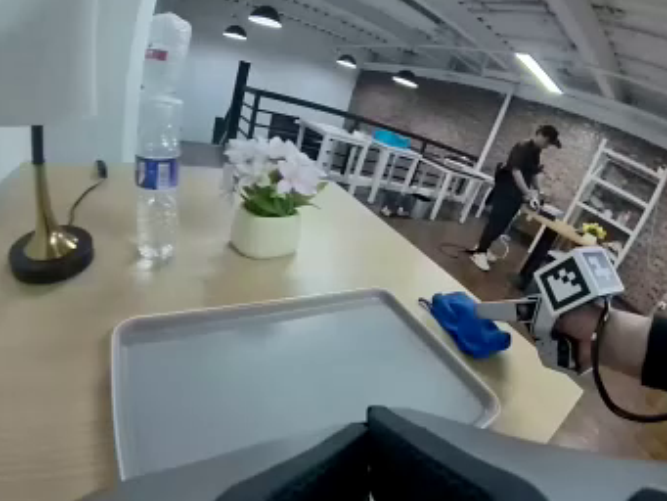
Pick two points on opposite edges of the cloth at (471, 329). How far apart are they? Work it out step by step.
True size ≈ 14.2 cm
Edges: (435, 293), (495, 353)
Size in the image = √((495 − 435)² + (353 − 293)²) = 85 px
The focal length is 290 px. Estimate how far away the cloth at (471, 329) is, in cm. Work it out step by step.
Distance from the camera = focal length × true size ÷ size in the image = 290 × 14.2 ÷ 85 = 48.4 cm
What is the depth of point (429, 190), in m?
4.05
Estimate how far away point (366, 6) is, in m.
3.91
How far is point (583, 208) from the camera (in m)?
3.93
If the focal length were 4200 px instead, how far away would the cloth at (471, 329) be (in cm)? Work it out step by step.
Distance from the camera = focal length × true size ÷ size in the image = 4200 × 14.2 ÷ 85 = 701.6 cm
